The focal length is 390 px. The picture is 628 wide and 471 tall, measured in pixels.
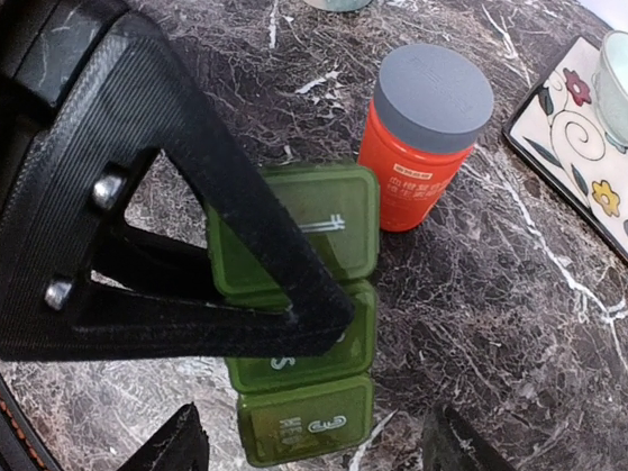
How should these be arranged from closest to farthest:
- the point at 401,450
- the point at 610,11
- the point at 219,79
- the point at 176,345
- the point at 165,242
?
the point at 176,345 < the point at 165,242 < the point at 401,450 < the point at 219,79 < the point at 610,11

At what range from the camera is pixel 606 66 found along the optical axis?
216 millimetres

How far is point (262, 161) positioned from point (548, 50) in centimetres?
31.2

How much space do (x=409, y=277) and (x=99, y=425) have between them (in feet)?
0.697

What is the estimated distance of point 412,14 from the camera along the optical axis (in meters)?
0.312

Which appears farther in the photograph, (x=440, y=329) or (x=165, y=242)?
(x=440, y=329)

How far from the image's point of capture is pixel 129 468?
62mm

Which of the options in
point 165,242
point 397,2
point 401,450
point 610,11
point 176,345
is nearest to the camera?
point 176,345

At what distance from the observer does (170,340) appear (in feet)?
0.236

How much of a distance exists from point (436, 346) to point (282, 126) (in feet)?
0.582

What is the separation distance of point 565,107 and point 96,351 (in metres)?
0.356

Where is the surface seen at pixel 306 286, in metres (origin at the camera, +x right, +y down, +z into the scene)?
(-0.002, 0.011, 0.081)

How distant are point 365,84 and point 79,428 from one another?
31.3cm

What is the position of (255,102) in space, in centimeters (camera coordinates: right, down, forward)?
(-4.3, -9.7, 26.9)

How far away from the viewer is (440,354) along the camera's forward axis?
0.213m

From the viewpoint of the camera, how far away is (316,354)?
0.091 meters

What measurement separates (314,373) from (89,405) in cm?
18.0

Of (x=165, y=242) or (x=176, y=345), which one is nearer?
(x=176, y=345)

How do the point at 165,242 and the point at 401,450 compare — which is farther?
the point at 401,450

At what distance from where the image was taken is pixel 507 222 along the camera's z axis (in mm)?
243

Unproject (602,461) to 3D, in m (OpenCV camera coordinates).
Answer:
(0.203, 0.160, 0.185)

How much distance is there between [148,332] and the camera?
0.069 m

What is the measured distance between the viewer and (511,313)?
222 millimetres
